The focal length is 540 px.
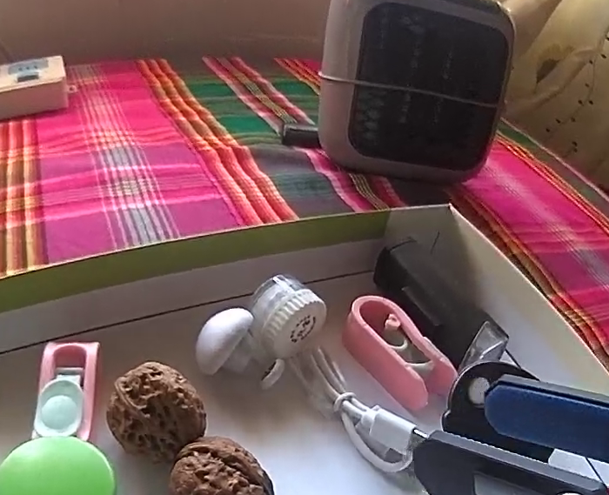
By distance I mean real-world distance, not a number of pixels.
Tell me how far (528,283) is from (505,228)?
0.392ft

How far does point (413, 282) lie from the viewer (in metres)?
0.219

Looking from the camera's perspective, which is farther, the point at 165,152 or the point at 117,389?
the point at 165,152

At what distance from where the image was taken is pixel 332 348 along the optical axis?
21.1 centimetres

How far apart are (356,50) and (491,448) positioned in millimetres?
240

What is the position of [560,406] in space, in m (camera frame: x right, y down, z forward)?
(0.073, 0.039, 0.134)

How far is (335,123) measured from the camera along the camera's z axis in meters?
0.321

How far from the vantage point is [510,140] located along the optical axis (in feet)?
1.604

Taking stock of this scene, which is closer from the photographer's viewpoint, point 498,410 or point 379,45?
point 498,410

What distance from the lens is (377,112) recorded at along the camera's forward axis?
31.5cm

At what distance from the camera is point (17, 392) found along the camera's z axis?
0.540ft

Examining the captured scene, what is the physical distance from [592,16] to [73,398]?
71.2 centimetres

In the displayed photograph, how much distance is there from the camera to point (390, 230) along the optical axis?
0.244m

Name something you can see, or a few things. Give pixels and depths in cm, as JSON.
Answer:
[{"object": "plaid-covered desk", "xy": [130, 158], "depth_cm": 31.4}]

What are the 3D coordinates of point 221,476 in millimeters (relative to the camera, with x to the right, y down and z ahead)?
(-21, 60, 131)

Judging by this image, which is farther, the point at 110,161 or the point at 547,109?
the point at 547,109

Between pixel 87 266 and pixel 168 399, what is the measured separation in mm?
63

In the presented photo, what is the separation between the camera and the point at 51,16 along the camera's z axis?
1.607 ft
